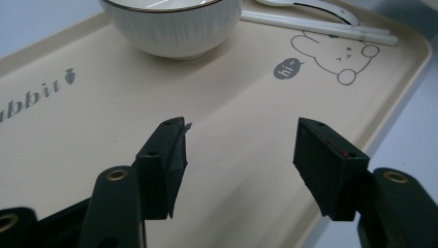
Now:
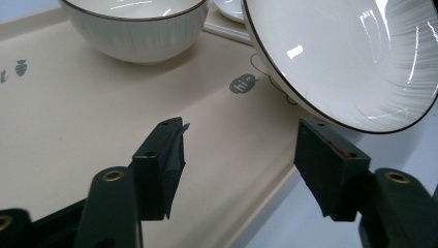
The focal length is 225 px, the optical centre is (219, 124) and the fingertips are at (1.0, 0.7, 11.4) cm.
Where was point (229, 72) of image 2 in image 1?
[271, 58]
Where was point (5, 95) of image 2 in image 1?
[59, 103]
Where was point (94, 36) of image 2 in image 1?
[137, 34]
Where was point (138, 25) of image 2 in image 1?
[182, 15]
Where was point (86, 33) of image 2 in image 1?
[129, 33]
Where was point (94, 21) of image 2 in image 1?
[138, 18]
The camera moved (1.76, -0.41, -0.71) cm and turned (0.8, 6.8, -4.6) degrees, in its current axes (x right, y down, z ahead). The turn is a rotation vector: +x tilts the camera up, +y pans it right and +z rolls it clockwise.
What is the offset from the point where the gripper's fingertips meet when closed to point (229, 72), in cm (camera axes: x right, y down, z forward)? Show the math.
Same point in image 1: (271, 58)
Lens distortion: small
Without the rotation = (271, 58) rotated by (-0.8, -6.8, 4.6) degrees = (248, 66)
Disparity in x = 248 - 229 = 19 px
Pixels from centre = 248 - 219 = 29 px
Depth = (focal length · move right - pixels from centre · move ahead) / disparity = (225 · 1.76 - 29 · (-0.71)) / 19 = (396 - (-20.59)) / 19 = 416.59 / 19 = 21.9 cm
Right of the camera = (x - centre x) · depth / focal length = (229 - 219) · 21.9 / 225 = 1.0 cm
Down from the camera = (y - centre y) · depth / focal length = (72 - 124) · 21.9 / 225 = -5.1 cm
From the fingertips = (right, down, depth) - fingertips = (1.0, -5.1, 21.9) - (1.0, 0.7, 11.4) = (0.0, -5.8, 10.5) cm
Between the fingers? no
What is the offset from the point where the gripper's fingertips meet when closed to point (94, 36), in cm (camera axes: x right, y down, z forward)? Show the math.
Same point in image 1: (137, 34)
Lens distortion: small
Without the rotation = (137, 34) rotated by (-0.8, -6.8, 4.6) degrees = (114, 26)
Disparity in x = 114 - 94 = 20 px
Pixels from centre = 114 - 219 = -105 px
Depth = (focal length · move right - pixels from centre · move ahead) / disparity = (225 · 1.76 - (-105) · (-0.71)) / 20 = (396 - 74.55) / 20 = 321.45 / 20 = 16.1 cm
Right of the camera = (x - centre x) · depth / focal length = (94 - 219) · 16.1 / 225 = -8.9 cm
Down from the camera = (y - centre y) · depth / focal length = (36 - 124) · 16.1 / 225 = -6.3 cm
From the fingertips = (right, down, depth) - fingertips = (-8.9, -6.3, 16.1) - (1.0, 0.7, 11.4) = (-9.9, -7.0, 4.7) cm
Between the fingers? no
